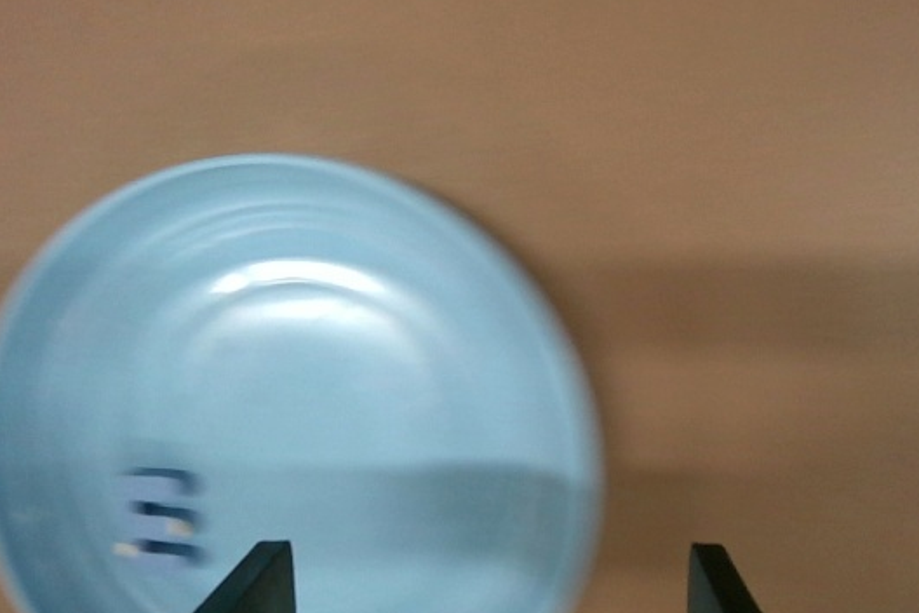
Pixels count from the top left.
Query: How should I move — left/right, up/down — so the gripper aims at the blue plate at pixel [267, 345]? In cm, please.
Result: 8.0 centimeters left; 5.0 centimeters up.
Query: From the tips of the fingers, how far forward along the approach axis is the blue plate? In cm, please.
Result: 7.0 centimeters.
